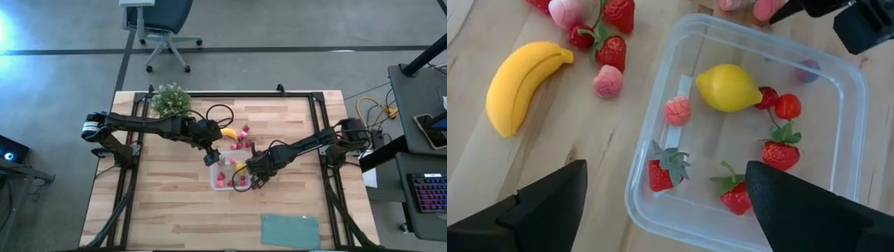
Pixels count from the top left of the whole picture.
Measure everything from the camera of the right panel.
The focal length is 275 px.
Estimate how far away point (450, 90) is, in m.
0.251
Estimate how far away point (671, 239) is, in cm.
24.9
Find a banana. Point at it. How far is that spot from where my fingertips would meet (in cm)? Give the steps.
Where the fingertips would meet: pixel (668, 172), depth ~ 11.0 cm
Banana: pixel (521, 87), depth ~ 23.2 cm
Forward = object depth - fingertip depth = 23.2 - 11.0 = 12.2 cm
Right of the fingertips ~ -11.4 cm
Down from the fingertips ~ -5.0 cm
Straight-line distance = sqrt(forward**2 + right**2 + down**2) = sqrt(12.2**2 + (-11.4)**2 + (-5.0)**2) = 17.4 cm
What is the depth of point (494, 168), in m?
0.243
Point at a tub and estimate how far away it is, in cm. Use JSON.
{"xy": [845, 152], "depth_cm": 28.2}
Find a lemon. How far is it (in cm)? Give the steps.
Pixel: (729, 88)
Edges: (704, 100), (751, 77)
Span in pixels = sqrt((751 - 704)**2 + (100 - 77)**2) = 52 px
Physical span ~ 4.7 cm
Distance from the camera = focal length * physical span / span in pixels = 275 * 4.7 / 52 = 24.9 cm
